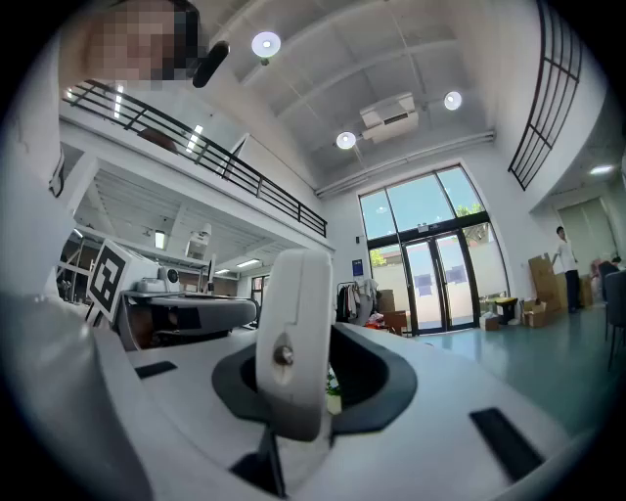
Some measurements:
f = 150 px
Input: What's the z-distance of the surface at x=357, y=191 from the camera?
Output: 4.85 m
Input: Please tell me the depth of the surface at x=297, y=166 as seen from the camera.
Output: 4.61 m
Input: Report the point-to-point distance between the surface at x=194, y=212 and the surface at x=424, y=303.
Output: 5.69 m
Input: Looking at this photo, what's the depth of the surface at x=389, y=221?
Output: 4.34 m
